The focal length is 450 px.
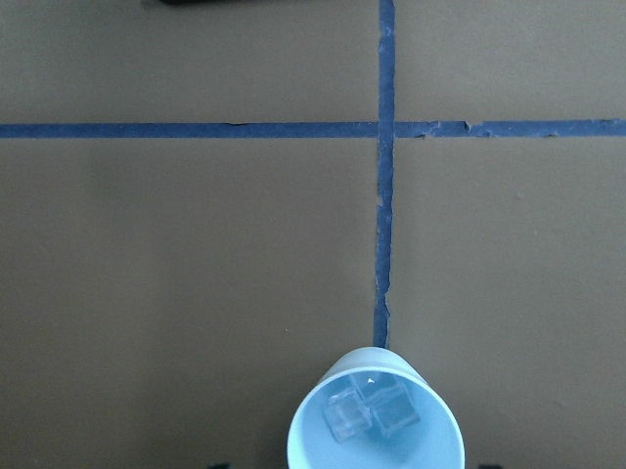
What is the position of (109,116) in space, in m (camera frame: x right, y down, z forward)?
(-0.136, -0.077, 0.300)

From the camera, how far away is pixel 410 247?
10.94 inches

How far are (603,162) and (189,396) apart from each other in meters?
0.292

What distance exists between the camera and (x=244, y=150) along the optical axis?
290 mm

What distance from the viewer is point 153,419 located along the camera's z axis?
0.968 feet

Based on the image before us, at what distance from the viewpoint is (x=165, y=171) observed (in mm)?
295

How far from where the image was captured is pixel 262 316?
0.288 meters

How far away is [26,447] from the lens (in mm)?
304

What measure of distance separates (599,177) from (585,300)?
0.073 m

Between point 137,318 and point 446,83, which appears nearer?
point 446,83

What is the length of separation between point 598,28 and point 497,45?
5.9 centimetres

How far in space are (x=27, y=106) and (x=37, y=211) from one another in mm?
72

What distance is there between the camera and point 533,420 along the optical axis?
0.269m

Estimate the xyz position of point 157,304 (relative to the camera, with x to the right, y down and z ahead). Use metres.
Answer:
(-0.102, 0.047, 0.295)

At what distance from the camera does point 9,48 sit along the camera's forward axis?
309mm

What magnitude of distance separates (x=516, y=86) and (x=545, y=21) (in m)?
0.043

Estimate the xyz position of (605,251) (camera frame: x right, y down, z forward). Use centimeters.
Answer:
(17.2, 1.1, 26.5)

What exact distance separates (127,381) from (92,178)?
137 millimetres

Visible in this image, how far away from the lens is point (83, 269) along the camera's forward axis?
0.301m

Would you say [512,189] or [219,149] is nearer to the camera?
[512,189]
